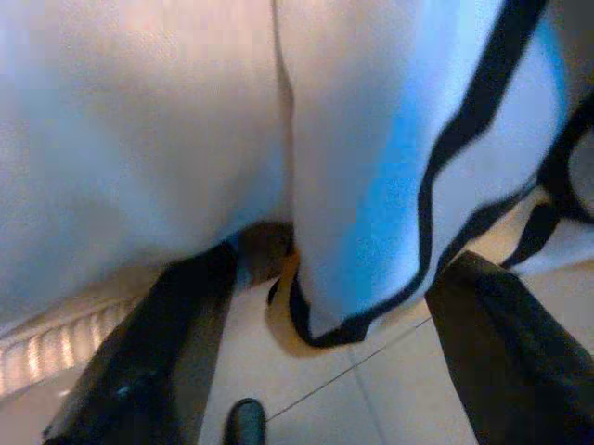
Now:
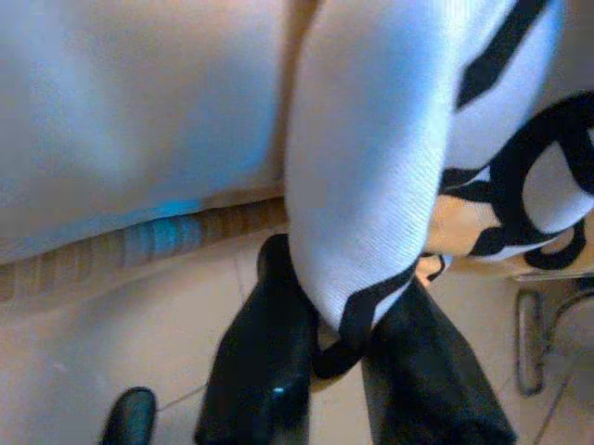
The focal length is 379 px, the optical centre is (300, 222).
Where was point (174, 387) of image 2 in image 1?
[279, 401]
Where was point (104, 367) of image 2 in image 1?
[215, 385]
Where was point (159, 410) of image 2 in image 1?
[268, 423]
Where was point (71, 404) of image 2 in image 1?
hidden
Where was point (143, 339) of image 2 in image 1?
[246, 357]
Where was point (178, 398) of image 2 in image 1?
[284, 411]
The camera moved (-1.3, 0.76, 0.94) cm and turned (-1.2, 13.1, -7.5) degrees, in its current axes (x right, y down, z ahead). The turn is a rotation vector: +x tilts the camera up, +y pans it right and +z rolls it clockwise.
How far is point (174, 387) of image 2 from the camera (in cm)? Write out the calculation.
Same point in image 1: (279, 401)
Lens distortion: small
Without the rotation = (279, 401) rotated by (1.2, -13.1, 7.5) degrees = (166, 389)
Parallax in x = 166 - 174 = -8 px, too small to triangulate
Depth by eye: about 55.0 cm
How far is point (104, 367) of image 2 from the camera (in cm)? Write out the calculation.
Same point in image 1: (215, 385)
Lens distortion: small
Without the rotation = (215, 385) rotated by (1.2, -13.1, 7.5) degrees = (96, 370)
Parallax in x = 96 - 104 = -8 px, too small to triangulate
Depth by eye: about 49.1 cm
